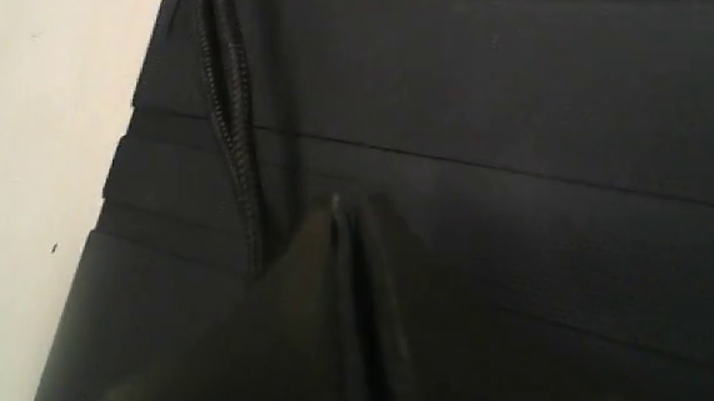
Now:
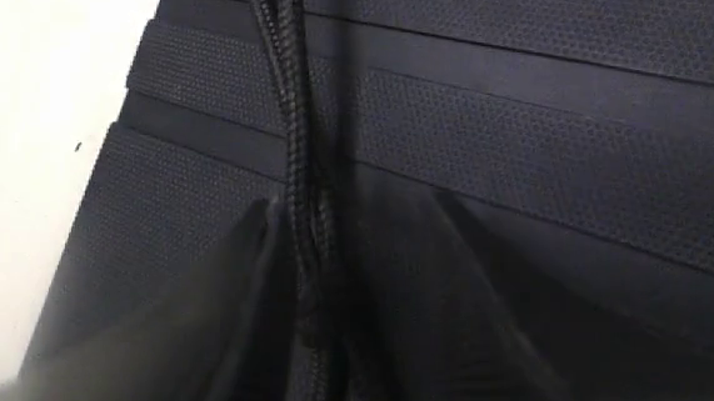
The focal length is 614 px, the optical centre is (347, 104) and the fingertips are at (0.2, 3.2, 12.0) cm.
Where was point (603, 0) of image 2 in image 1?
[490, 116]
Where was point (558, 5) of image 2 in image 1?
[456, 119]
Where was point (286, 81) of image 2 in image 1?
[241, 186]
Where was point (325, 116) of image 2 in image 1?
[278, 217]
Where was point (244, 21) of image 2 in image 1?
[205, 136]
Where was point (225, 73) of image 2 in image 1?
[191, 182]
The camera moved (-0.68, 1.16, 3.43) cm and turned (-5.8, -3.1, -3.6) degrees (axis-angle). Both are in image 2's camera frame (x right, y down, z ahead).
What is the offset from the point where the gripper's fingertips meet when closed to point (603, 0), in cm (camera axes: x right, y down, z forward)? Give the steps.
Same point in image 1: (490, 116)
Lens distortion: small
Without the rotation = (490, 116) rotated by (5.8, 3.1, 3.6) degrees = (527, 64)
Shift in x = 527 − 603 = -76 px
Pixels from centre = 527 − 347 = 180 px
Depth = (focal length × move right − pixels from centre × move ahead) ÷ shift = (614 × (-0.68) − 180 × 3.43) ÷ (-76) = (-417.52 − 617.4) ÷ (-76) = -1034.92 ÷ (-76) = 13.6 cm
Right of the camera = (x − centre x) × depth ÷ focal length = (603 − 347) × 13.6 ÷ 614 = 5.7 cm
Down from the camera = (y − centre y) × depth ÷ focal length = (0 − 104) × 13.6 ÷ 614 = -2.3 cm
Offset = (right, down, depth) − fingertips = (5.7, -2.3, 13.6) − (0.2, 3.2, 12.0) = (5.5, -5.5, 1.6) cm
Between the fingers? no
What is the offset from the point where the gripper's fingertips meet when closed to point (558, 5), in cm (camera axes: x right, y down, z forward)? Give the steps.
Same point in image 1: (456, 119)
Lens distortion: small
Without the rotation = (456, 119) rotated by (5.8, 3.1, 3.6) degrees = (492, 65)
Shift in x = 492 − 558 = -66 px
Pixels from centre = 492 − 347 = 145 px
Depth = (focal length × move right − pixels from centre × move ahead) ÷ shift = (614 × (-0.68) − 145 × 3.43) ÷ (-66) = (-417.52 − 497.35) ÷ (-66) = -914.87 ÷ (-66) = 13.9 cm
Right of the camera = (x − centre x) × depth ÷ focal length = (558 − 347) × 13.9 ÷ 614 = 4.8 cm
Down from the camera = (y − centre y) × depth ÷ focal length = (5 − 104) × 13.9 ÷ 614 = -2.2 cm
Offset = (right, down, depth) − fingertips = (4.8, -2.2, 13.9) − (0.2, 3.2, 12.0) = (4.6, -5.4, 1.9) cm
Between the fingers? no
